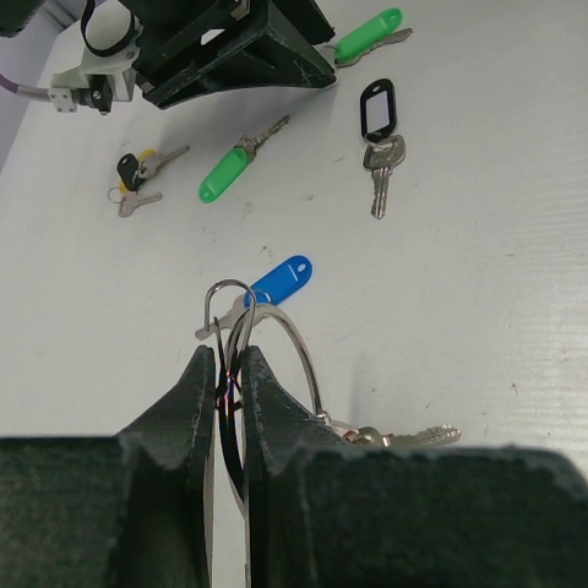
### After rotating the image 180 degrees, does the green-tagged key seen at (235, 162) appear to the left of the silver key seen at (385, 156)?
no

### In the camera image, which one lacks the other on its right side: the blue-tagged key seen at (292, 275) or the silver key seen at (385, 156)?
the silver key

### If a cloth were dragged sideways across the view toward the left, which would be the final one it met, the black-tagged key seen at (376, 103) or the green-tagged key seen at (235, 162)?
the green-tagged key

